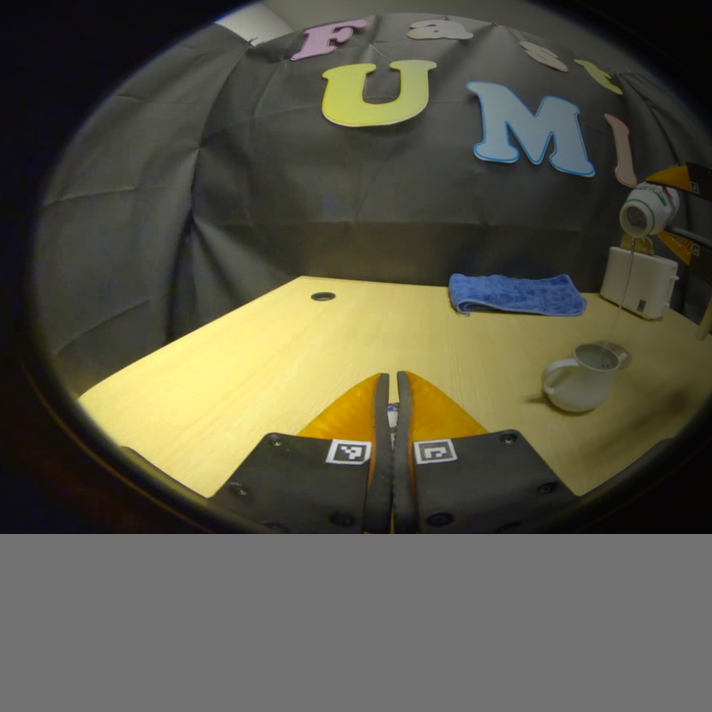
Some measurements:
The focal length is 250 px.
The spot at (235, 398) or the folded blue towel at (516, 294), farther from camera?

The folded blue towel at (516, 294).

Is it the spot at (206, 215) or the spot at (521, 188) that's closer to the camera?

The spot at (521, 188).

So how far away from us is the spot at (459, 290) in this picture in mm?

~515 millimeters.

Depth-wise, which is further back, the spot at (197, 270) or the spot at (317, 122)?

The spot at (197, 270).

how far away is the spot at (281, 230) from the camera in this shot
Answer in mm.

~666 millimeters.

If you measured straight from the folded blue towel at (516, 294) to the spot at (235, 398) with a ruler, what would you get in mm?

~570 millimeters.

